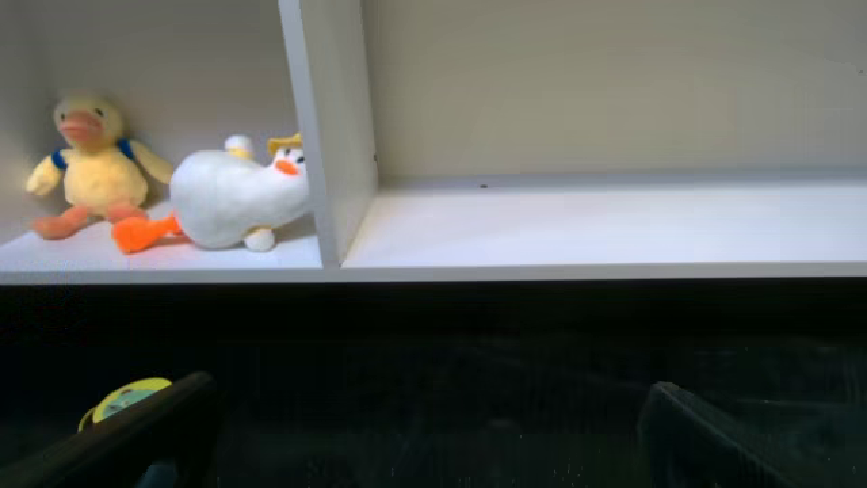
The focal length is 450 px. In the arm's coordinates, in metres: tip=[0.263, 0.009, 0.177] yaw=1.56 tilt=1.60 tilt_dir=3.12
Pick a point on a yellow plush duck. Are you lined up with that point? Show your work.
Yellow plush duck: pixel (90, 161)
Going straight down, the gripper lands: below the picture
Offset right in the picture ~ -0.314 m
Offset up in the picture ~ 0.310 m
Picture right, in the arm's axes = (cos(yaw), sin(yaw)) = (cos(1.56), sin(1.56)) = (0.011, 1.000)
Picture up, in the arm's axes = (-sin(yaw), cos(yaw)) = (-1.000, 0.011)
Move = offset right * picture right + offset up * picture up = -0.314 * (0.011, 1.000) + 0.310 * (-1.000, 0.011) = (-0.313, -0.311) m
Goal = tip + move = (0.263, 0.009) + (-0.313, -0.311) = (-0.050, -0.302) m
Distance to move = sqrt((-0.313)**2 + (-0.311)**2) = 0.441 m
Lined up (within 0.02 m)? 0.441 >= 0.02, so no
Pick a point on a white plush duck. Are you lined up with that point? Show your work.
White plush duck: pixel (237, 197)
Going straight down, the gripper lands: below the picture
Offset right in the picture ~ -0.146 m
Offset up in the picture ~ 0.226 m
Picture right, in the arm's axes = (cos(yaw), sin(yaw)) = (cos(1.56), sin(1.56)) = (0.011, 1.000)
Picture up, in the arm's axes = (-sin(yaw), cos(yaw)) = (-1.000, 0.011)
Move = offset right * picture right + offset up * picture up = -0.146 * (0.011, 1.000) + 0.226 * (-1.000, 0.011) = (-0.228, -0.144) m
Goal = tip + move = (0.263, 0.009) + (-0.228, -0.144) = (0.035, -0.135) m
Distance to move = sqrt((-0.228)**2 + (-0.144)**2) = 0.270 m
Lined up (within 0.02 m)? 0.270 >= 0.02, so no
